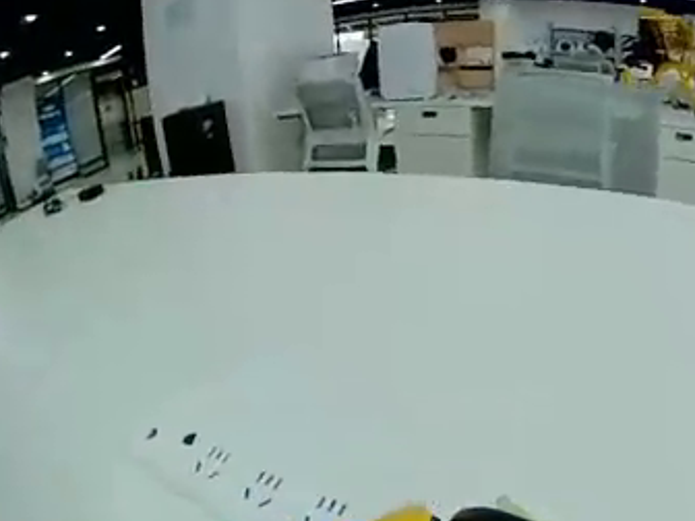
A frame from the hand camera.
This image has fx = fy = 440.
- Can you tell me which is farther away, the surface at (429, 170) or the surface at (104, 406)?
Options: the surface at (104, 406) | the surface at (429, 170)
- the surface at (429, 170)
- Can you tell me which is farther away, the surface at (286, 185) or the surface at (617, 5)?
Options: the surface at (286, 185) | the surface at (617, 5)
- the surface at (617, 5)
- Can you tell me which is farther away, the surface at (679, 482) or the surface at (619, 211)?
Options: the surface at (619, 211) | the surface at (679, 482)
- the surface at (619, 211)
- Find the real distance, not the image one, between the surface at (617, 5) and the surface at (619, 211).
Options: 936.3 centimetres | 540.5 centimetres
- 540.5 centimetres
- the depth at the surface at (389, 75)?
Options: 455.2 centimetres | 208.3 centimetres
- 208.3 centimetres
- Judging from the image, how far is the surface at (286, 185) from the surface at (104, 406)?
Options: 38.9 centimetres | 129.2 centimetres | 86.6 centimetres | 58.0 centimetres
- 58.0 centimetres
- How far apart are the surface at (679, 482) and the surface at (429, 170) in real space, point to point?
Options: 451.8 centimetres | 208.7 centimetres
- 208.7 centimetres
